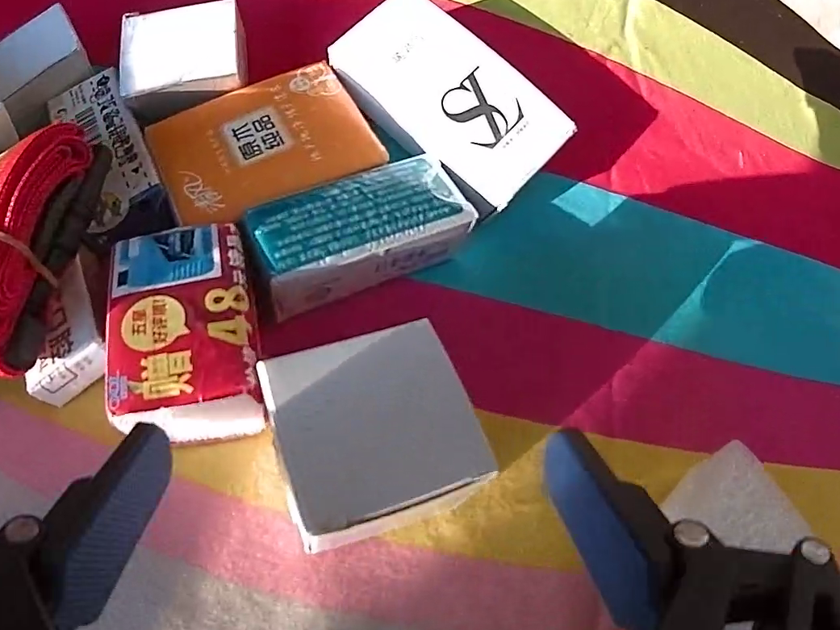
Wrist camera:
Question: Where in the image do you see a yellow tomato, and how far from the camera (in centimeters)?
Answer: I can't see the yellow tomato here.

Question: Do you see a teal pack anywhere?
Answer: Yes

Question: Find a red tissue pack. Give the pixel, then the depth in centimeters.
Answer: (181, 352), 11cm

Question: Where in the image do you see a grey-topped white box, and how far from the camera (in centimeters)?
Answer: (375, 433), 9cm

